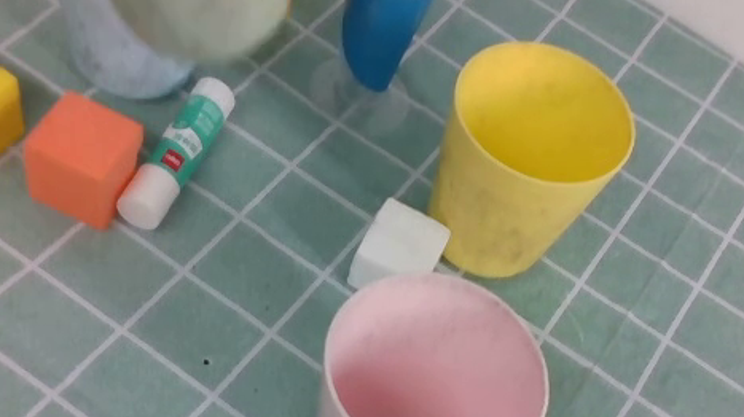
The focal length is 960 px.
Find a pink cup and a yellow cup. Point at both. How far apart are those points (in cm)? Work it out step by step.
Pink cup: at (435, 397), depth: about 39.8 cm
Yellow cup: at (539, 150), depth: about 45.9 cm
Offset in the image plane: about 12.6 cm
Depth offset = 45.9 - 39.8 = 6.1 cm
Distance = sqrt(offset in the image plane^2 + depth offset^2) = sqrt(12.6^2 + 6.1^2) = 14.0 cm
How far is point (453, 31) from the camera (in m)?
0.55
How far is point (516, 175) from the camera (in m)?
0.38
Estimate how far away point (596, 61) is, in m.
0.56
